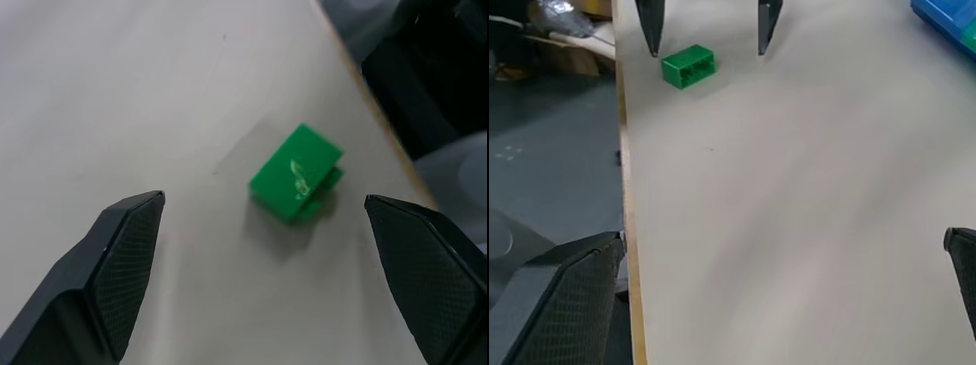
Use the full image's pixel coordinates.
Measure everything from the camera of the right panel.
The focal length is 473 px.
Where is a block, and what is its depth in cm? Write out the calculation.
Position in the image: (689, 65)
Edge pixels: (662, 78), (714, 55)
Apparent size = √((714 − 662)² + (78 − 55)²) = 57 px
Real size ≈ 3.7 cm
Distance = focal length × real size / apparent size = 473 × 3.7 / 57 = 30.7 cm
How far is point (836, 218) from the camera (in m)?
0.224
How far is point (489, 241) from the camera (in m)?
0.363
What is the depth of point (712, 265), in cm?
20.6
